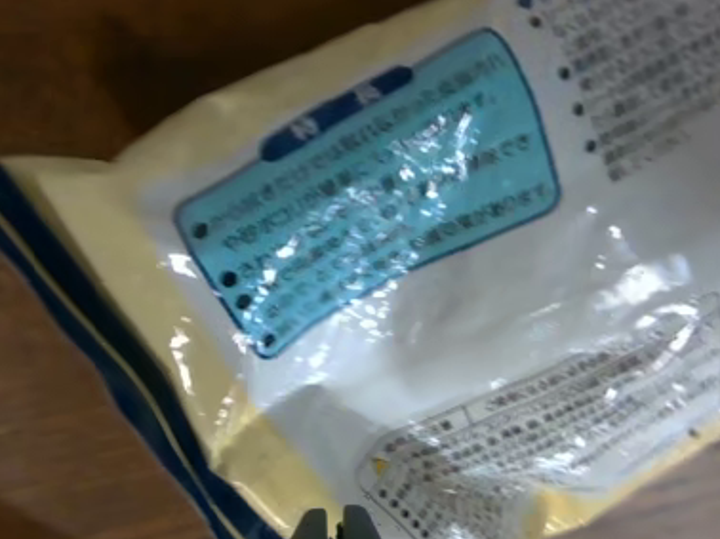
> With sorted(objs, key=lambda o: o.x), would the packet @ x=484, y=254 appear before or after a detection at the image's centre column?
after
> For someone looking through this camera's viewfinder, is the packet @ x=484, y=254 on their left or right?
right
